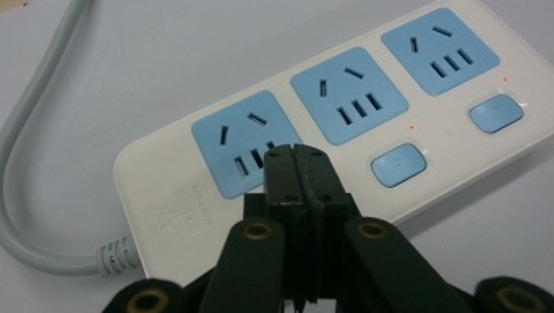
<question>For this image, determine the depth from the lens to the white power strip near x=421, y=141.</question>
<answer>Around 126 millimeters.</answer>
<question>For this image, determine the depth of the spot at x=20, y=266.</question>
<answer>Around 144 millimeters.</answer>
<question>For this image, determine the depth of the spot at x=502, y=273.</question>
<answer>Around 136 millimeters.</answer>
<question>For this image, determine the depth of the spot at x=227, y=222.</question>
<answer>Around 117 millimeters.</answer>
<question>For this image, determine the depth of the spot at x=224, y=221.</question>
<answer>Around 118 millimeters.</answer>
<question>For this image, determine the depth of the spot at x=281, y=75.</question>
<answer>Around 140 millimeters.</answer>
